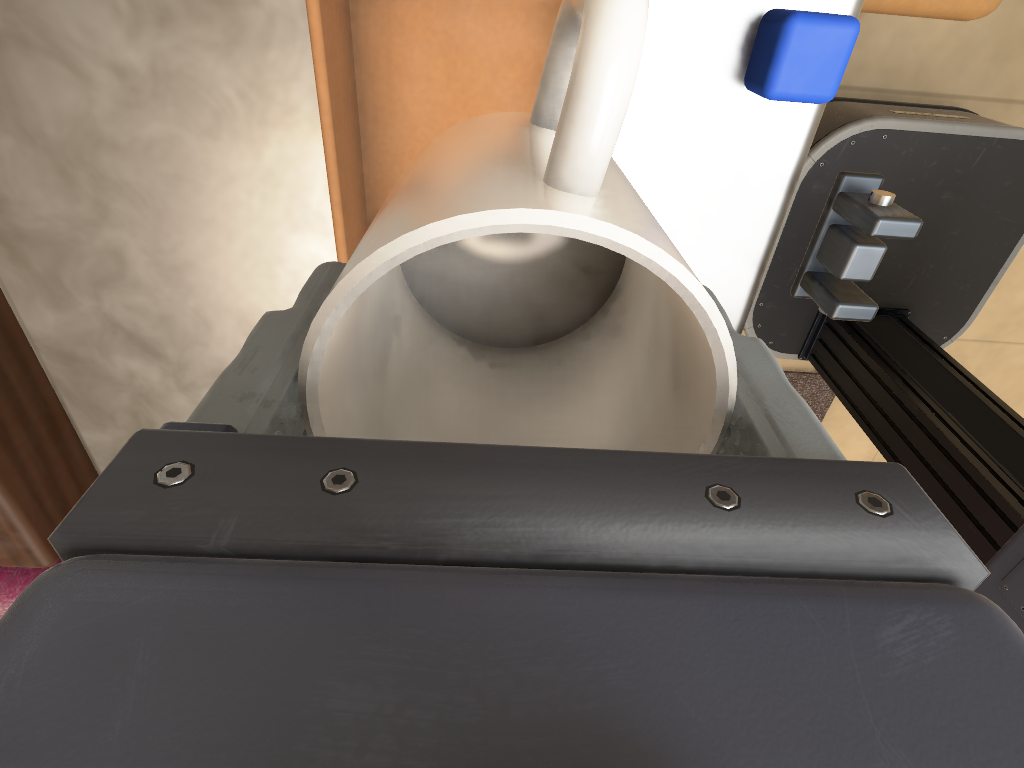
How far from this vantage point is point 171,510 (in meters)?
0.066

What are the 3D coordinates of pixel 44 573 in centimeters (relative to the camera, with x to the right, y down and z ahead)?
(-4.9, 2.0, 5.8)

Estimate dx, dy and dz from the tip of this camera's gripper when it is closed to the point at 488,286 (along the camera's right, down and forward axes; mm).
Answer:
(-9, -11, 33)

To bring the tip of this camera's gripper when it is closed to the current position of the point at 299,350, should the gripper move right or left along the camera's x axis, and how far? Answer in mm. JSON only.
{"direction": "left", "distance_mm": 46}

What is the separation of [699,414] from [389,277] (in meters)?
0.104

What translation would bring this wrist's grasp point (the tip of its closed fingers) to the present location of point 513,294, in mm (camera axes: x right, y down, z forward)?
(0, -8, 35)

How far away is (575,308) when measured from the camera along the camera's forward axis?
0.201m

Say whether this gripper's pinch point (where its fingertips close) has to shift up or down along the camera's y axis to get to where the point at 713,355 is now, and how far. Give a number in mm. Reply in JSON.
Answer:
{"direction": "down", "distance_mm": 18}

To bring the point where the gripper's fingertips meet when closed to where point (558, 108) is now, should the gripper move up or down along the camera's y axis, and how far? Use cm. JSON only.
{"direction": "up", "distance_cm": 4.7}

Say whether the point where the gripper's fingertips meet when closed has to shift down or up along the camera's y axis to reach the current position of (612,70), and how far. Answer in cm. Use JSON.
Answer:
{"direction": "up", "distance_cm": 2.6}

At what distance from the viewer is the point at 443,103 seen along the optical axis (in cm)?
40.4

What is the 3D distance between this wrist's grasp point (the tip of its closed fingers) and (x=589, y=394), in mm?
39

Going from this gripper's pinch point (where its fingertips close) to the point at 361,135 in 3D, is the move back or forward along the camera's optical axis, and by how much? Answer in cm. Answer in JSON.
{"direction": "forward", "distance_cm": 25.5}

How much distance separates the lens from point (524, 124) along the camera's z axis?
148 mm

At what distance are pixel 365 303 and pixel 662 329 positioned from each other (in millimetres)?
80

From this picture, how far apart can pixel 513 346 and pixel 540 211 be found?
0.399ft

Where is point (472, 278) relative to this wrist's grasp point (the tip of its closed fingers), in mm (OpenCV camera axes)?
(-15, -13, 31)

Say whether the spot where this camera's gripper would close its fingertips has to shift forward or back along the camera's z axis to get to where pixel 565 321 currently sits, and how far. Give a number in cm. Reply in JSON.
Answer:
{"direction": "forward", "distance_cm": 4.2}

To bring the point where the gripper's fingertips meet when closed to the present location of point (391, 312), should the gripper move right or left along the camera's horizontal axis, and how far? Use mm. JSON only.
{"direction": "left", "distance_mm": 39}

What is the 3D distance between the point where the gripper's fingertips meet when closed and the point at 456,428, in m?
0.042
